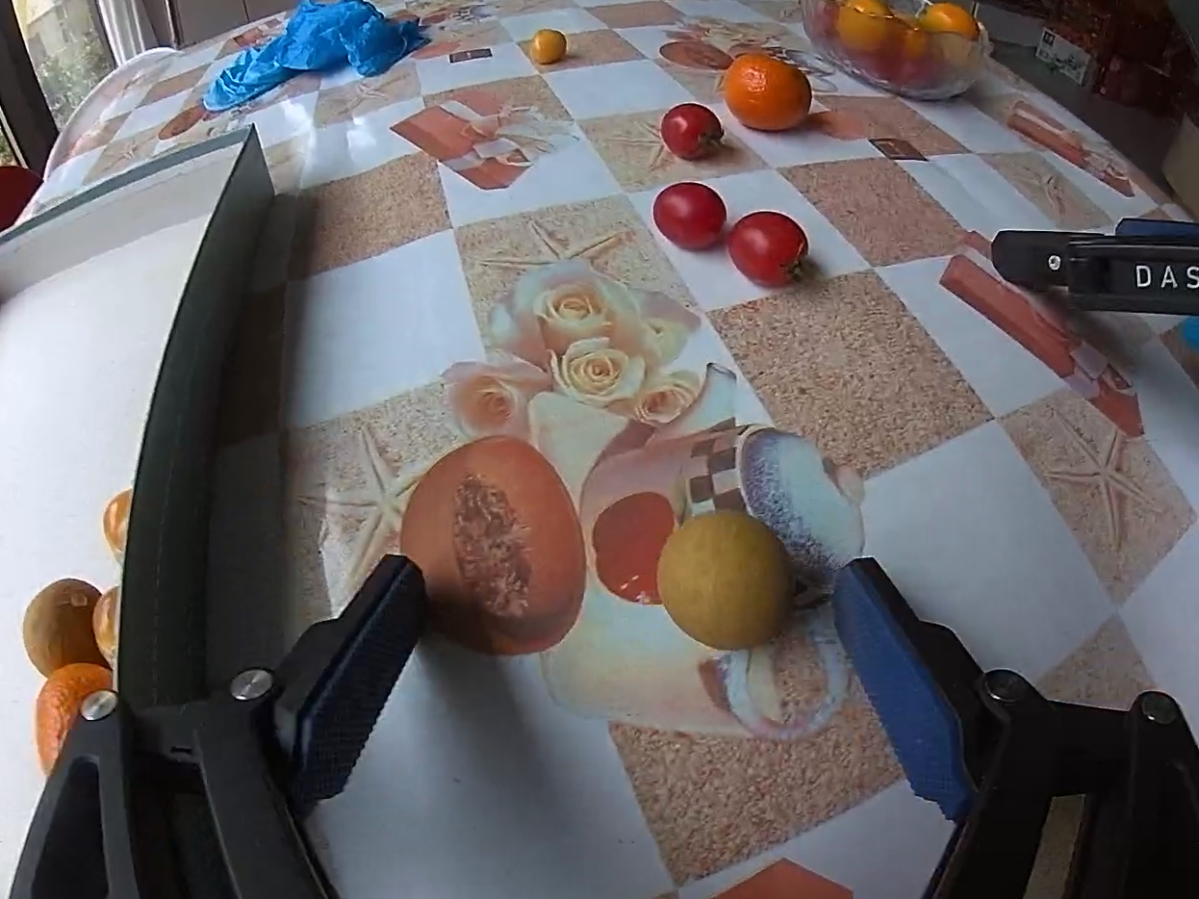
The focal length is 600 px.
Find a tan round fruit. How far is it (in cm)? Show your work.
Position in the image: (727, 584)
Edges: (659, 589), (790, 573)
Span in the image = √((790 − 659)² + (589 − 573)²) = 132 px
Physical span ≈ 2.4 cm
Distance = focal length × physical span ÷ span in the image = 600 × 2.4 ÷ 132 = 10.9 cm
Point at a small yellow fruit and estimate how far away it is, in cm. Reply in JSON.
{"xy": [550, 45], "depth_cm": 28.2}
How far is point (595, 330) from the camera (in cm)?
16.5
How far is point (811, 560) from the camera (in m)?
0.125
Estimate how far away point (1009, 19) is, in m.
1.976
